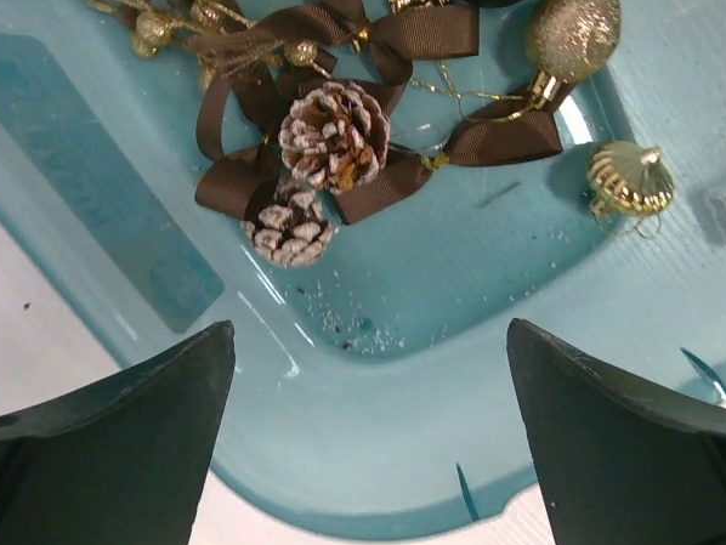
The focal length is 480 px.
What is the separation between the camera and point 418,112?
0.712 ft

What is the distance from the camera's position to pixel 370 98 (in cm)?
19.1

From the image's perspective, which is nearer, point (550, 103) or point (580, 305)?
point (550, 103)

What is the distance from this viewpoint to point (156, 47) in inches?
7.94

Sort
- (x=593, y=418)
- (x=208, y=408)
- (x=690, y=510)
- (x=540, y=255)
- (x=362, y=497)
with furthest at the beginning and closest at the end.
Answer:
(x=362, y=497) > (x=540, y=255) > (x=208, y=408) > (x=593, y=418) > (x=690, y=510)

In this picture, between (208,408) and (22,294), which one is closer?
(208,408)

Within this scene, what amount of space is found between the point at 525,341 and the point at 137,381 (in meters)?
0.10

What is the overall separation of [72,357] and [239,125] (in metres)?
0.16

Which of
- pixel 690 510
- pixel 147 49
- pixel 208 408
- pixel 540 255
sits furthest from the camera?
pixel 540 255

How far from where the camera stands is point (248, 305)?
0.23 m

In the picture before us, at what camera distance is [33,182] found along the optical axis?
0.516 feet

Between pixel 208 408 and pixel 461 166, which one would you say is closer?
pixel 208 408

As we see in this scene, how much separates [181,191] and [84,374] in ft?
0.39

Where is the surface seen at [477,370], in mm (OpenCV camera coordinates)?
(62, 53, 255)

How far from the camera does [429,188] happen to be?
0.747 ft

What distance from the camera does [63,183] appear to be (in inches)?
6.55

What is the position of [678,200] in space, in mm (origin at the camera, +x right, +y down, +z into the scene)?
(155, -35, 227)

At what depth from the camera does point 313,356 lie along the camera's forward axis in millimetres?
253

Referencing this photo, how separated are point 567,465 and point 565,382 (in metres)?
0.02

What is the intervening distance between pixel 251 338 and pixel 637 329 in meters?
0.20

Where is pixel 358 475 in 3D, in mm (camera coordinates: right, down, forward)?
(-2, 118, 275)

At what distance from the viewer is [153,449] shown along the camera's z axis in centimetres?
9.5
